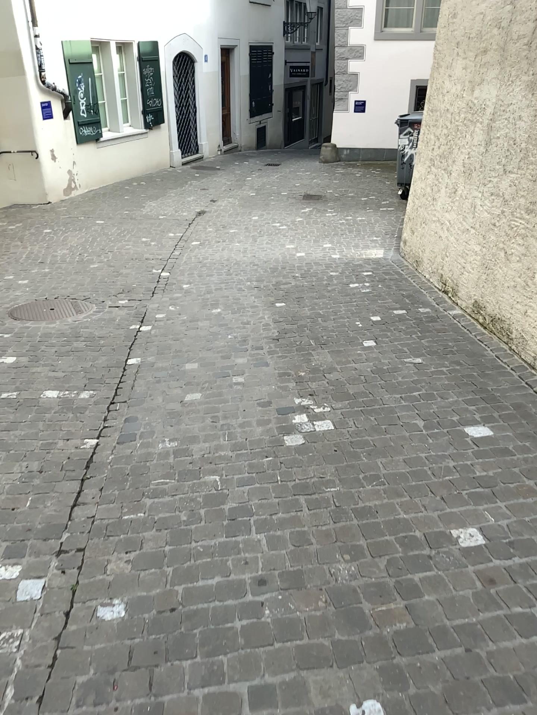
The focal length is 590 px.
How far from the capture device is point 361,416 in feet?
10.4

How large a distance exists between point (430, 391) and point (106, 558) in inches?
79.9

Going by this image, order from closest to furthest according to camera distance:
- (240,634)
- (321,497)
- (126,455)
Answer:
(240,634), (321,497), (126,455)

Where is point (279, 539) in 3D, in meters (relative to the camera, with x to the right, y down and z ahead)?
(0.05, 0.72, 2.25)

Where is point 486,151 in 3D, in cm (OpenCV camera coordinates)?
(156, -142, 423)

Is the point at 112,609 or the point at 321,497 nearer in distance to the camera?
the point at 112,609

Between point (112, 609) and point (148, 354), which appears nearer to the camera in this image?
point (112, 609)

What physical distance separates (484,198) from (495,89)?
0.73 metres

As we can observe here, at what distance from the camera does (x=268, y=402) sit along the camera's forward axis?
339 centimetres

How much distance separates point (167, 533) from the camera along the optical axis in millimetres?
2314

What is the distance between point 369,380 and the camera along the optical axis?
11.8 feet

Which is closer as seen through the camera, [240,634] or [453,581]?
[240,634]

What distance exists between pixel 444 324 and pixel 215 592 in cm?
311

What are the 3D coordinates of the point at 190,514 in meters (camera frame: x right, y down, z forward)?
(-0.32, 0.67, 2.43)

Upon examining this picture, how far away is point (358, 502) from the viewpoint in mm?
2441

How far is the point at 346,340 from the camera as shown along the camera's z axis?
426 centimetres

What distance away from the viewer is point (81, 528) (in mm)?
2369

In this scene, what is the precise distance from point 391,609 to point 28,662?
1113 millimetres

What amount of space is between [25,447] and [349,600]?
73.2 inches

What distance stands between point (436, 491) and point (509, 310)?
1824mm

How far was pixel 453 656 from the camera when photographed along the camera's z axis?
1.71 m

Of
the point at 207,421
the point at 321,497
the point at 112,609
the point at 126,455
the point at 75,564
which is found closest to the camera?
the point at 112,609

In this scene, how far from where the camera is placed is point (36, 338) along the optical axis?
4.57 metres
